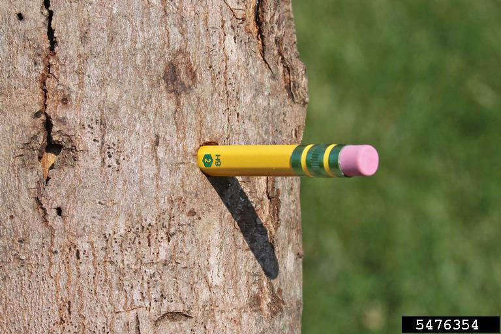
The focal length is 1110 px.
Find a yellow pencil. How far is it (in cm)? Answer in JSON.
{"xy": [289, 160], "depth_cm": 26.8}
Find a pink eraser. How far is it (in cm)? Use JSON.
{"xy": [359, 160], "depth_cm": 25.4}
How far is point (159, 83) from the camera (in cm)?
28.1
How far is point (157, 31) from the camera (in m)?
0.281
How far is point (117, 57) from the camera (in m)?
0.276
